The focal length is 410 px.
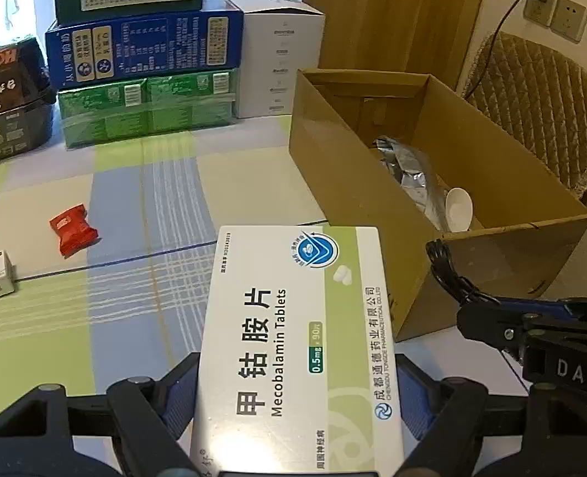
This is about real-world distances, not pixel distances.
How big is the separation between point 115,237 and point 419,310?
326 mm

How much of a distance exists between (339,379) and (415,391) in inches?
1.07

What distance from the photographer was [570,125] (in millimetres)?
684

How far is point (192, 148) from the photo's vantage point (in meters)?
0.58

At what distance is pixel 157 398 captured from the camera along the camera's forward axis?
4.00 inches

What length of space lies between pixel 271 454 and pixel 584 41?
0.96 metres

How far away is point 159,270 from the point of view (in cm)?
40.4

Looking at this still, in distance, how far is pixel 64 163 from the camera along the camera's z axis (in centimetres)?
52.5

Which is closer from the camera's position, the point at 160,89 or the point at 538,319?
the point at 538,319

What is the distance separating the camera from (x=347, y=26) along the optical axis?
0.80 metres

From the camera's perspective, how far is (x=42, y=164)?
1.702ft

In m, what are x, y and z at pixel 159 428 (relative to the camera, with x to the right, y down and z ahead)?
(-0.027, 0.038, 0.074)

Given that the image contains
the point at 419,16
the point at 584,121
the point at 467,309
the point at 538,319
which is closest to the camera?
the point at 538,319

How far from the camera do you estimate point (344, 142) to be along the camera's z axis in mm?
406

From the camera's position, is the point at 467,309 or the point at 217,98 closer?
the point at 467,309

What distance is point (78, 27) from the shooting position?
1.456 feet

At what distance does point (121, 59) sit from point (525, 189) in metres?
0.55

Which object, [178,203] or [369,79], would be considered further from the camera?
[369,79]

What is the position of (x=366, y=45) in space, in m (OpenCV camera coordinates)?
(0.162, -0.437, 0.849)

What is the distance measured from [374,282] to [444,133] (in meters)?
0.48

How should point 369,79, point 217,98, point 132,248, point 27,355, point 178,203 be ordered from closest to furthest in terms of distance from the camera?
point 27,355
point 132,248
point 178,203
point 369,79
point 217,98

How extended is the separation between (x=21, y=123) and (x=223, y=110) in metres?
0.32

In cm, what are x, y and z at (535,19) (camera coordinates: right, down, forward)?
(55.8, -51.9, 73.9)
